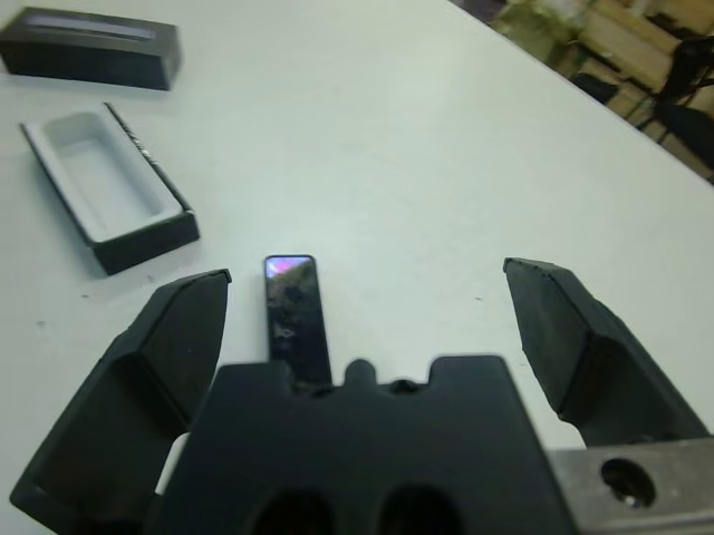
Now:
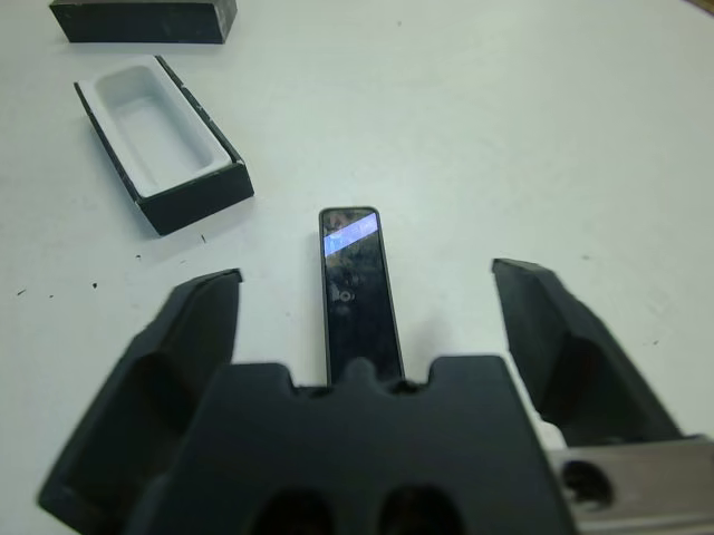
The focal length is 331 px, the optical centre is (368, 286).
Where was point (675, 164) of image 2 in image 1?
[547, 223]
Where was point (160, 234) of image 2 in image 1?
[107, 275]
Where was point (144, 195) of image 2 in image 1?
[97, 240]
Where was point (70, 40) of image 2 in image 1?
[12, 72]
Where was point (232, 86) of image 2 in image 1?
[179, 134]
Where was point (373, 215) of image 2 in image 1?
[310, 262]
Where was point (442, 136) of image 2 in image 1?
[369, 193]
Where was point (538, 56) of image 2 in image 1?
[448, 128]
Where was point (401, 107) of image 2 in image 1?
[335, 165]
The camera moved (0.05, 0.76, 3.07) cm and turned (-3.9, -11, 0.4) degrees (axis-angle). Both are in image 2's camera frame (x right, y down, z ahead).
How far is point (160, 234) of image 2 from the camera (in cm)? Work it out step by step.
Match in image 1: (107, 275)
Lens distortion: small
Corrected for the turn = (107, 275) rotated by (3.9, 11, -0.4) degrees = (197, 256)
Parallax in x = 197 - 160 = 37 px
Pixels from centre = 197 - 368 = -171 px
Depth = (focal length * move right - pixels from centre * move ahead) / parallax = (331 * 0.05 - (-171) * 3.07) / 37 = (16.55 - (-524.97)) / 37 = 541.52 / 37 = 14.6 cm
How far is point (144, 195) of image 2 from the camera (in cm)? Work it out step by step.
Match in image 1: (97, 240)
Lens distortion: small
Corrected for the turn = (97, 240) rotated by (3.9, 11, -0.4) degrees = (187, 225)
Parallax in x = 187 - 144 = 43 px
Pixels from centre = 187 - 368 = -181 px
Depth = (focal length * move right - pixels from centre * move ahead) / parallax = (331 * 0.05 - (-181) * 3.07) / 43 = (16.55 - (-555.67)) / 43 = 572.22 / 43 = 13.3 cm
